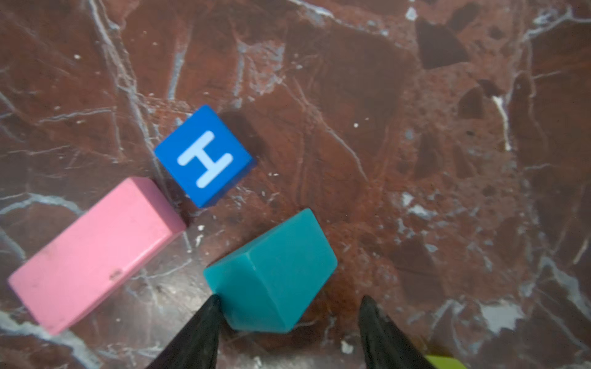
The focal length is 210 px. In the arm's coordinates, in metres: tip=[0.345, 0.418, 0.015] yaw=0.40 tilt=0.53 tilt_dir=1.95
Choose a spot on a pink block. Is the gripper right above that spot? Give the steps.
Pink block: pixel (70, 275)
Where the gripper would land: (285, 305)
Gap right in the picture ≈ -0.088 m
Gap up in the picture ≈ 0.016 m
Picture right, in the arm's axes = (cos(yaw), sin(yaw)) = (cos(0.40), sin(0.40)) = (0.921, 0.389)
Picture up, in the arm's axes = (-sin(yaw), cos(yaw)) = (-0.389, 0.921)
Move = gap right * picture right + gap up * picture up = -0.088 * (0.921, 0.389) + 0.016 * (-0.389, 0.921) = (-0.087, -0.019) m
Target = tip + move = (0.345, 0.418) + (-0.087, -0.019) = (0.258, 0.399) m
Length of the move = sqrt((-0.087)^2 + (-0.019)^2) = 0.089 m
Lined up (within 0.02 m)? 0.089 >= 0.02, so no
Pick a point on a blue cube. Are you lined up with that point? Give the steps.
Blue cube: pixel (202, 154)
Where the gripper would land: (285, 305)
Gap right in the picture ≈ -0.035 m
Gap up in the picture ≈ 0.063 m
Picture right, in the arm's axes = (cos(yaw), sin(yaw)) = (cos(0.40), sin(0.40)) = (0.921, 0.389)
Picture up, in the arm's axes = (-sin(yaw), cos(yaw)) = (-0.389, 0.921)
Move = gap right * picture right + gap up * picture up = -0.035 * (0.921, 0.389) + 0.063 * (-0.389, 0.921) = (-0.057, 0.044) m
Target = tip + move = (0.345, 0.418) + (-0.057, 0.044) = (0.288, 0.462) m
Length of the move = sqrt((-0.057)^2 + 0.044^2) = 0.072 m
Lined up (within 0.02 m)? 0.072 >= 0.02, so no
